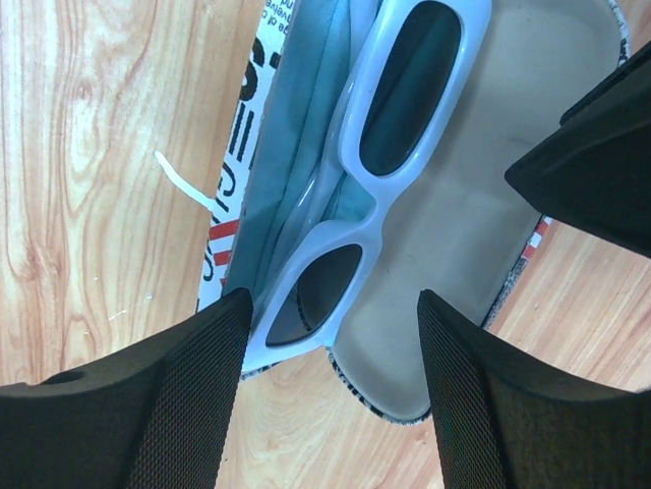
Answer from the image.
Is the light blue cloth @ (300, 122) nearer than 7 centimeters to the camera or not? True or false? False
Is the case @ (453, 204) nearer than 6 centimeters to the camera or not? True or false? False
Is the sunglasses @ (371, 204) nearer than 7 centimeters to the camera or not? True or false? False
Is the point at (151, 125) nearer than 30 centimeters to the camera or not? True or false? True
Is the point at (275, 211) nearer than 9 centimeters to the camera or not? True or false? False
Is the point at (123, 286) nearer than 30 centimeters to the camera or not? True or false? True
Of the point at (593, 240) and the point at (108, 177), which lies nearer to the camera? The nearer one is the point at (108, 177).
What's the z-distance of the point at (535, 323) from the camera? 23.0 centimeters or so.
